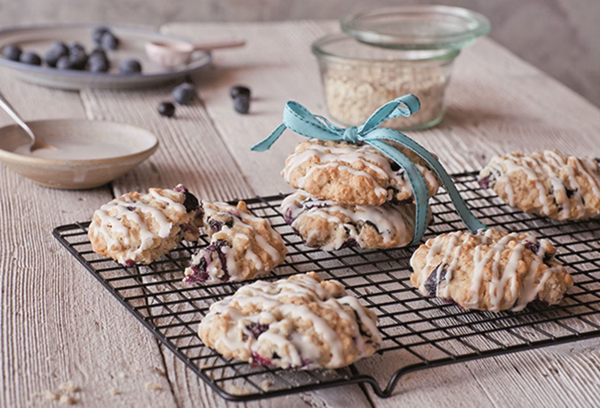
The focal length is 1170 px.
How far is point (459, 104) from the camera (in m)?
0.841
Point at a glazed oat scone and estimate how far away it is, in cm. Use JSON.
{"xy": [291, 324], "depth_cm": 51.4}
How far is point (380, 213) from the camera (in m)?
0.603
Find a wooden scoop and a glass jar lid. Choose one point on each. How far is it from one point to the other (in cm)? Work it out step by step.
Wooden scoop: at (183, 50), depth ~ 85.1 cm
Glass jar lid: at (416, 27), depth ~ 85.3 cm
Difference in the image plane ~ 17.1 cm
Depth difference = 85.3 - 85.1 = 0.2 cm
Straight-line distance = sqrt(difference in the image plane**2 + depth difference**2) = sqrt(17.1**2 + 0.2**2) = 17.1 cm
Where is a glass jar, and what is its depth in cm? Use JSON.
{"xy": [393, 61], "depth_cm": 76.0}
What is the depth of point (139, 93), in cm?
82.9
